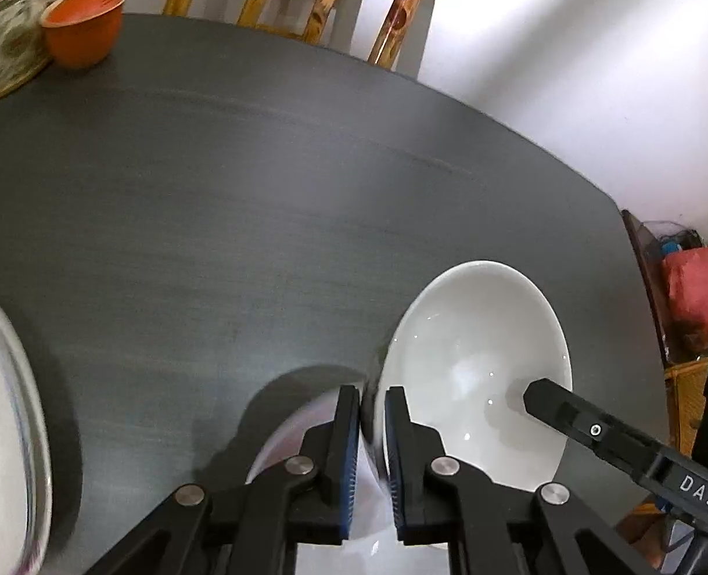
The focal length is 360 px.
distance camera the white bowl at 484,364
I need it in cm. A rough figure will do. 15 centimeters
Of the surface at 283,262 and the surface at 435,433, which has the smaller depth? The surface at 435,433
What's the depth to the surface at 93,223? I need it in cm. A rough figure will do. 19 centimeters
